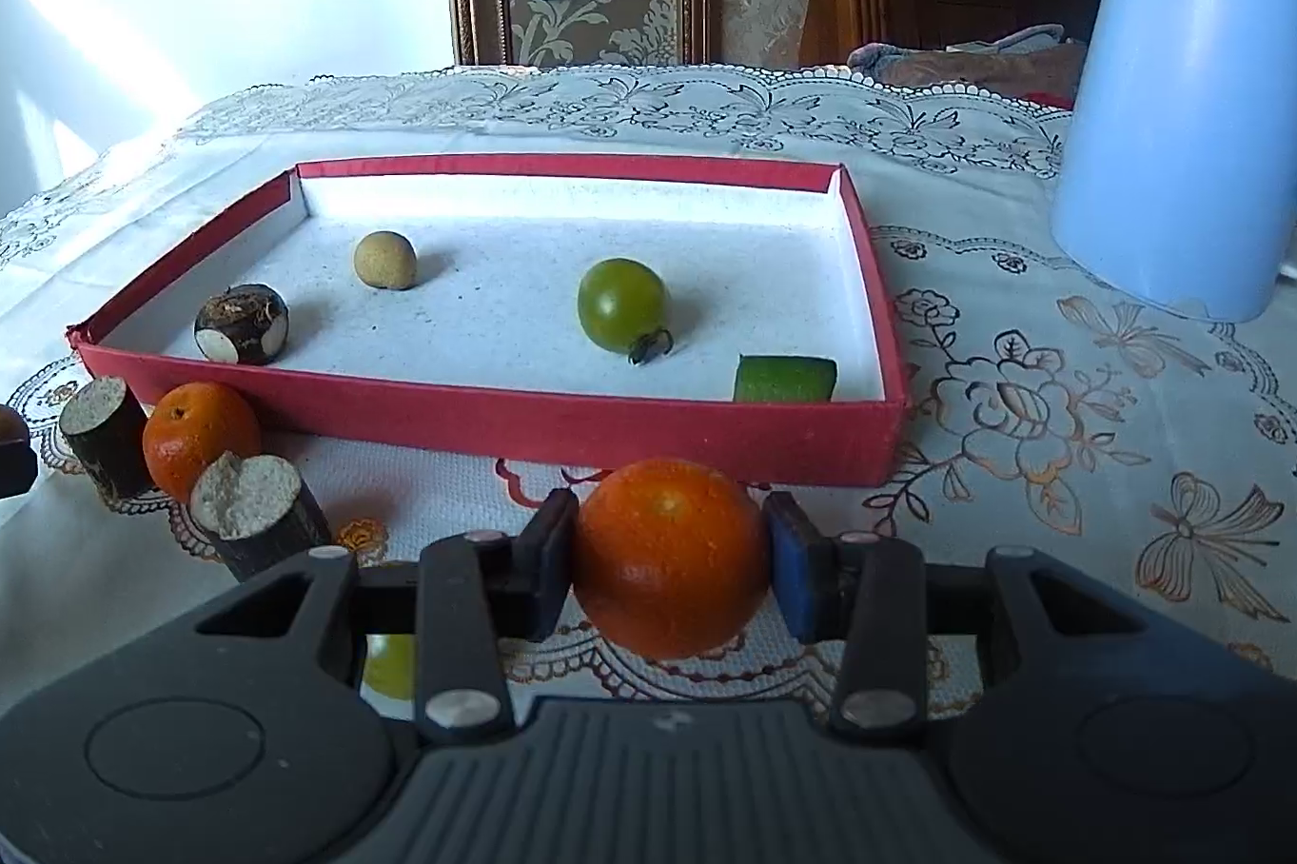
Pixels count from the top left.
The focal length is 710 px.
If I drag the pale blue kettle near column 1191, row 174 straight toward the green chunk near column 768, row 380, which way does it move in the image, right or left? left
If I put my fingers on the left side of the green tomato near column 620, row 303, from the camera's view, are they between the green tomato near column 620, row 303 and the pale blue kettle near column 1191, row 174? no
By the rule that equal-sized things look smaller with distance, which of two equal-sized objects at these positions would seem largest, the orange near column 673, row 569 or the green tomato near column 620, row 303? the orange
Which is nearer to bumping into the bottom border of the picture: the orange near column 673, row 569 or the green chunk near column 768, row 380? the orange
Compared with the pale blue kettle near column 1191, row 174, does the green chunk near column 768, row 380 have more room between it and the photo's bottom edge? no
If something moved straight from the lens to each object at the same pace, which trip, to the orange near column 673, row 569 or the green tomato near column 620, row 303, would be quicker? the orange
